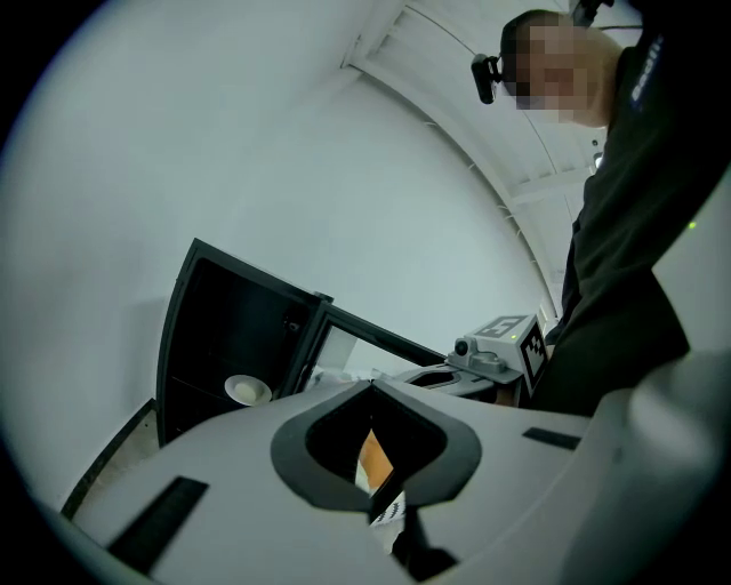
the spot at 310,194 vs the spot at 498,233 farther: spot at 498,233
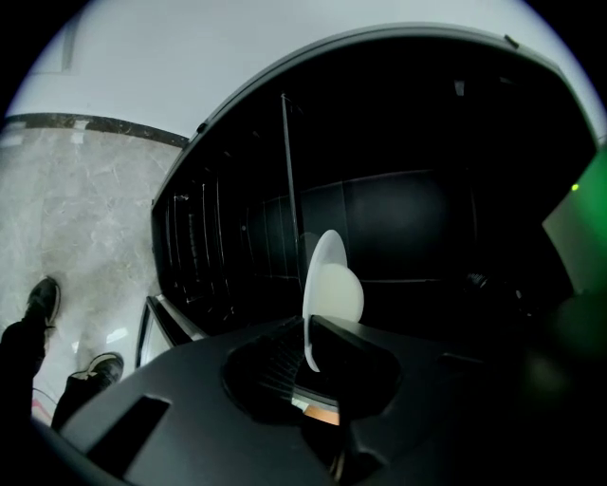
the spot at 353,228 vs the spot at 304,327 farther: spot at 353,228
